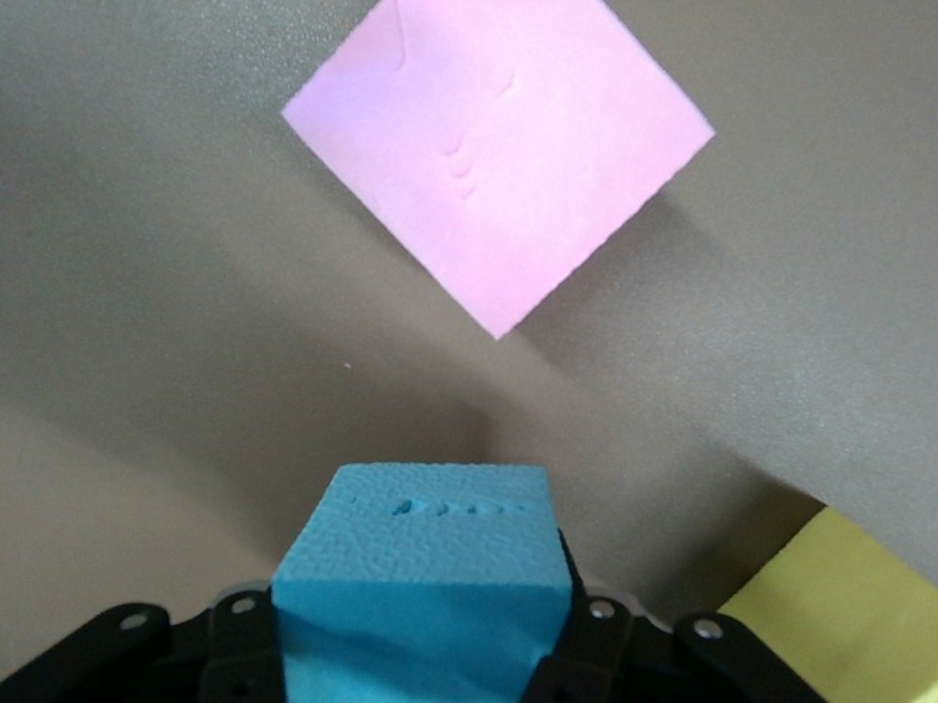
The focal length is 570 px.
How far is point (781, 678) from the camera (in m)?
0.09
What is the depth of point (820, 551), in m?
0.18
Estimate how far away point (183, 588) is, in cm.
20.2
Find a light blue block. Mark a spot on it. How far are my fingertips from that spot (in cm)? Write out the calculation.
Where the fingertips would meet: at (438, 572), depth ≈ 16.4 cm
Light blue block: at (421, 586), depth ≈ 11.0 cm
Forward = object depth − fingertip depth = 11.0 − 16.4 = -5.4 cm
Right of the fingertips ≈ 0.0 cm
Down from the fingertips ≈ -1.8 cm
Distance = √(forward² + right² + down²) = √((-5.4)² + 0.0² + (-1.8)²) = 5.7 cm
